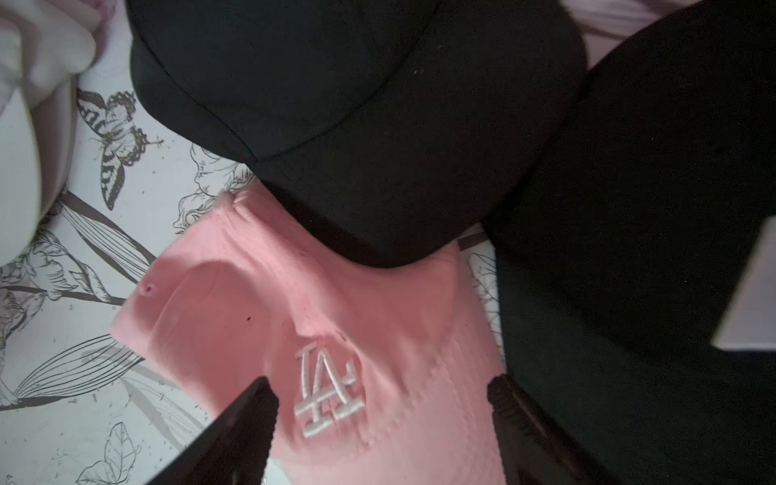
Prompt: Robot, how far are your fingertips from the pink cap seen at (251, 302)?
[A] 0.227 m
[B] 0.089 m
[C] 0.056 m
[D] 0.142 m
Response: B

